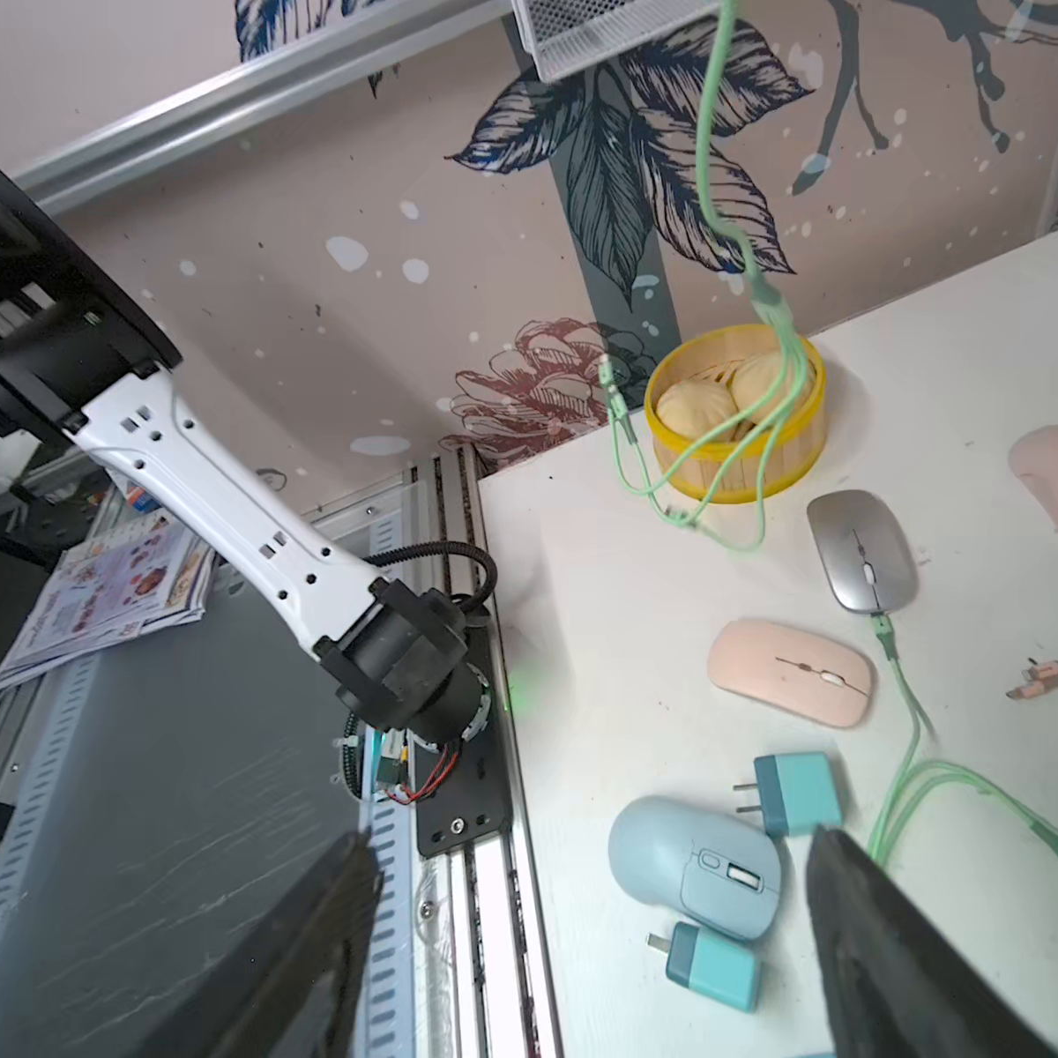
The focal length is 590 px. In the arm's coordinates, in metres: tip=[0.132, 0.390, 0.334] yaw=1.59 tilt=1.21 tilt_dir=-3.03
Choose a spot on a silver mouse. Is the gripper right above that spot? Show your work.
Silver mouse: pixel (864, 556)
Going straight down, the gripper lands at: (741, 1029)
Offset right in the image ~ 0.135 m
Offset up in the image ~ 0.256 m
Image right, in the arm's axes = (cos(yaw), sin(yaw)) = (cos(1.59), sin(1.59)) = (-0.019, 1.000)
Image up, in the arm's axes = (-sin(yaw), cos(yaw)) = (-1.000, -0.019)
Move = offset right * image right + offset up * image up = 0.135 * (-0.019, 1.000) + 0.256 * (-1.000, -0.019) = (-0.259, 0.130) m
Goal = tip + move = (0.132, 0.390) + (-0.259, 0.130) = (-0.127, 0.520) m
Length of the move = sqrt((-0.259)**2 + 0.130**2) = 0.290 m
Lined up (within 0.02 m)? 0.290 >= 0.02, so no
